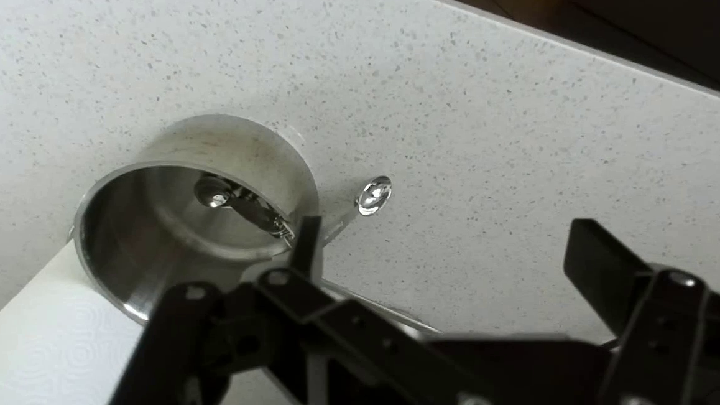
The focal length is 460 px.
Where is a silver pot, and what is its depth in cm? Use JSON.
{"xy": [157, 241], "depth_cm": 41.3}
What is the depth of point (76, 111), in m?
0.389
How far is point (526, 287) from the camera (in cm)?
46.6
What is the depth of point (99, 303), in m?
0.351
